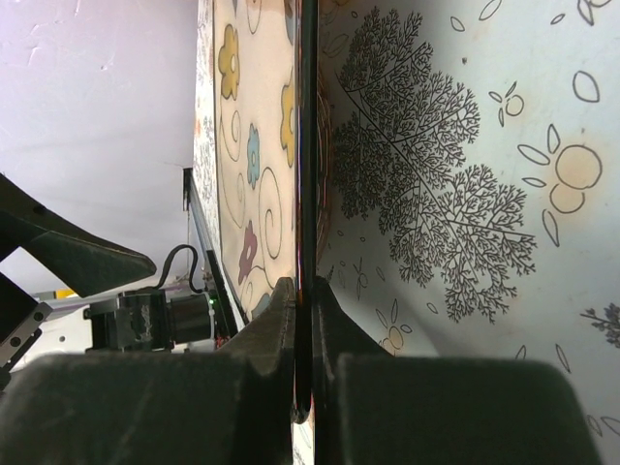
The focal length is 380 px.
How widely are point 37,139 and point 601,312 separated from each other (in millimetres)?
711

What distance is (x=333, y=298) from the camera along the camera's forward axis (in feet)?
0.382

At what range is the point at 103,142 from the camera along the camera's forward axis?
61.6cm

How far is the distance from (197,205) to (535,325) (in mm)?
609

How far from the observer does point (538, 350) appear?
0.332 ft

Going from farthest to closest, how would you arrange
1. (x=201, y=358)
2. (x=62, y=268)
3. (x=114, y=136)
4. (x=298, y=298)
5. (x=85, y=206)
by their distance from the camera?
(x=85, y=206) > (x=114, y=136) > (x=62, y=268) > (x=298, y=298) > (x=201, y=358)

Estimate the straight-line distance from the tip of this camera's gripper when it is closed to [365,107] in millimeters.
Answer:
82

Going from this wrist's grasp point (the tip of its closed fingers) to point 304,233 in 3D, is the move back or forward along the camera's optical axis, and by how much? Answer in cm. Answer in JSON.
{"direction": "back", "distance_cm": 3.3}

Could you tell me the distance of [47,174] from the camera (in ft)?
2.027

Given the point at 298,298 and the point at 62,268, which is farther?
the point at 62,268

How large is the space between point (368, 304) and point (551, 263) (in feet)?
0.300

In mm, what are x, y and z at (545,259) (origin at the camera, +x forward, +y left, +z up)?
(97, -61, -6)

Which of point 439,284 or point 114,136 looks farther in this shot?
point 114,136

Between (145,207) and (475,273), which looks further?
(145,207)

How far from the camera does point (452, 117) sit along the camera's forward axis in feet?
0.401

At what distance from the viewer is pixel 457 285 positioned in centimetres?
12.6

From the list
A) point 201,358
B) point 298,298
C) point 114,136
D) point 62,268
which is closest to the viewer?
point 201,358

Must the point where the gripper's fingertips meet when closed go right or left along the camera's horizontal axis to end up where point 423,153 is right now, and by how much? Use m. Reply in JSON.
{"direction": "right", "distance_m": 0.042}

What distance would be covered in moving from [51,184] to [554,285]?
2.407 feet

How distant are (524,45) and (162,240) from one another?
0.784 m

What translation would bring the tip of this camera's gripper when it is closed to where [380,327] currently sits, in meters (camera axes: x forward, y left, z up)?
(0.020, -0.032, -0.021)

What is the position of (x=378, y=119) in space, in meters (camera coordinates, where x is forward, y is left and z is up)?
(0.159, -0.028, 0.049)

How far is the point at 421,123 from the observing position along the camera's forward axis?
136mm

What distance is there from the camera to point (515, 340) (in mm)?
107

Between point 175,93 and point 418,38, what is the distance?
56.0cm

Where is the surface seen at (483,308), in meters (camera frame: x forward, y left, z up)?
(0.117, -0.054, -0.022)

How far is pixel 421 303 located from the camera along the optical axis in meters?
0.143
